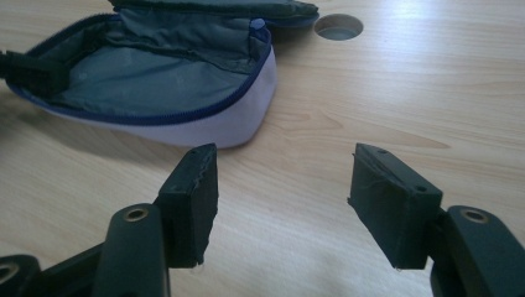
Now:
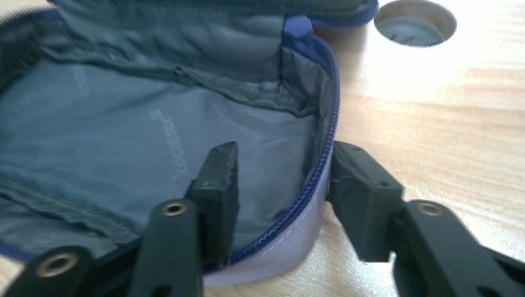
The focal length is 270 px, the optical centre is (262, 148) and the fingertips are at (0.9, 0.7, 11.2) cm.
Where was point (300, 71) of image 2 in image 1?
[258, 50]
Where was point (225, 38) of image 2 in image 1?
[218, 32]
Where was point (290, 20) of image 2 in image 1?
[253, 20]
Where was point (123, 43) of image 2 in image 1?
[157, 36]
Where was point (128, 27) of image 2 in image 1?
[161, 26]
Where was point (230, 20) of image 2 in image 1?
[221, 21]
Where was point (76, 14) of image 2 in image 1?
[130, 18]
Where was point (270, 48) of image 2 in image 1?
[243, 37]
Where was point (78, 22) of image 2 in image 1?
[131, 23]
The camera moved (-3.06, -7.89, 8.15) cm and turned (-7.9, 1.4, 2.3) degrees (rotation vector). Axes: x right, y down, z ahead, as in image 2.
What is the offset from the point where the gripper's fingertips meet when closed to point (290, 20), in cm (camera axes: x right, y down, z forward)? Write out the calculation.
In image 1: (253, 20)
Lens distortion: small
Corrected for the turn = (253, 20) rotated by (7.9, -1.4, -2.3) degrees = (239, -29)
Disparity in x = 239 - 290 = -51 px
Pixels from centre = 239 - 262 = -23 px
Depth = (focal length * move right - pixels from centre * move ahead) / disparity = (270 * (-3.06) - (-23) * 8.15) / (-51) = (-826.2 - (-187.45)) / (-51) = -638.75 / (-51) = 12.5 cm
Right of the camera = (x - centre x) * depth / focal length = (290 - 262) * 12.5 / 270 = 1.3 cm
Down from the camera = (y - centre y) * depth / focal length = (20 - 148) * 12.5 / 270 = -5.9 cm
Offset = (right, down, depth) - fingertips = (1.3, -5.9, 12.5) - (0.9, 0.7, 11.2) = (0.4, -6.6, 1.3) cm
Would closing now pinch that exact spot? no
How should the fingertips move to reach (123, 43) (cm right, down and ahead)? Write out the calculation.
In image 1: (157, 36)
Lens distortion: small
Corrected for the turn = (157, 36) rotated by (7.9, -1.4, -2.3) degrees = (136, -7)
Disparity in y = -7 - 43 = -50 px
Pixels from centre = -7 - 148 = -155 px
Depth = (focal length * move down - pixels from centre * move ahead) / disparity = (270 * (-7.89) - (-155) * 8.15) / (-50) = (-2130.3 - (-1263.25)) / (-50) = -867.05 / (-50) = 17.3 cm
Right of the camera = (x - centre x) * depth / focal length = (123 - 262) * 17.3 / 270 = -8.9 cm
Down from the camera = (y - centre y) * depth / focal length = (43 - 148) * 17.3 / 270 = -6.7 cm
Offset = (right, down, depth) - fingertips = (-8.9, -6.7, 17.3) - (0.9, 0.7, 11.2) = (-9.8, -7.4, 6.1) cm
Would closing now pinch that exact spot? no
